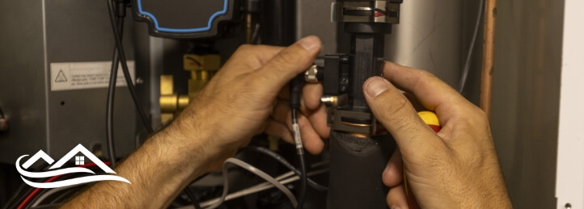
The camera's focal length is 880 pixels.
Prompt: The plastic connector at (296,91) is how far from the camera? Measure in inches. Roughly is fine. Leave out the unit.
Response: 35

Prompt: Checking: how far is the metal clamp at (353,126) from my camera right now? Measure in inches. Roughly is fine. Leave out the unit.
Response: 31

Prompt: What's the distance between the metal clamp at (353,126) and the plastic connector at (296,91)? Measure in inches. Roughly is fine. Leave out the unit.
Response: 5

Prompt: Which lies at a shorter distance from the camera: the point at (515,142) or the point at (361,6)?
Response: point at (361,6)

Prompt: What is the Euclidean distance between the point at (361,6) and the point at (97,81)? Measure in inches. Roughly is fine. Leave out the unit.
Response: 14

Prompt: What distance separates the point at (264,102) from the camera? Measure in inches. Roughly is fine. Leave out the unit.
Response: 35

